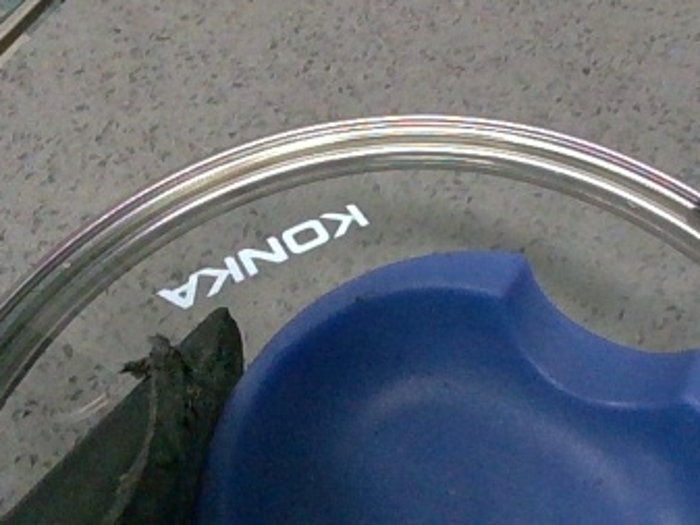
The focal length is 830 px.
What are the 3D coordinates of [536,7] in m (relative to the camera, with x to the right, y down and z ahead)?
(0.065, -0.089, 0.279)

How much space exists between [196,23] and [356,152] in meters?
0.14

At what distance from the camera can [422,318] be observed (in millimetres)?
91

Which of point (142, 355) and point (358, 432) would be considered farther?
point (142, 355)

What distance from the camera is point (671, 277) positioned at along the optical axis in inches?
8.73

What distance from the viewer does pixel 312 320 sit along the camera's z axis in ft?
0.29

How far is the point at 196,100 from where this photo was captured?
252 mm

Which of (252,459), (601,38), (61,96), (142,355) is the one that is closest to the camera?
(252,459)

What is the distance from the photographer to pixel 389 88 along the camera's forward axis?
0.26 metres

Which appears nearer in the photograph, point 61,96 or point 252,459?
point 252,459

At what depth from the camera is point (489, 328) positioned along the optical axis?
0.09 metres

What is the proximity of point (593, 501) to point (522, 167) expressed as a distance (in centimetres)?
8.3

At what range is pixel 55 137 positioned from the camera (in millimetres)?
244

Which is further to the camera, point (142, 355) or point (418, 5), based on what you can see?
point (418, 5)

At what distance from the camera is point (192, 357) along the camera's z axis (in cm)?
8.9

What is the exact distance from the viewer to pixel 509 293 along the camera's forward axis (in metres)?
0.09

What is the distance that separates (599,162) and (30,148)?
0.542ft

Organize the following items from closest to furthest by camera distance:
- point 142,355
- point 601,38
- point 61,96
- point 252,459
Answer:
1. point 252,459
2. point 142,355
3. point 61,96
4. point 601,38

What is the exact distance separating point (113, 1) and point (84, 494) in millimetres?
236

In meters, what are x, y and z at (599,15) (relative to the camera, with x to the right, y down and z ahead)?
(0.087, -0.086, 0.279)

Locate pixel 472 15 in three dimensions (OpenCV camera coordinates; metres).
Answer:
(0.042, -0.085, 0.276)

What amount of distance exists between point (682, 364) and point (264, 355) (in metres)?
0.04
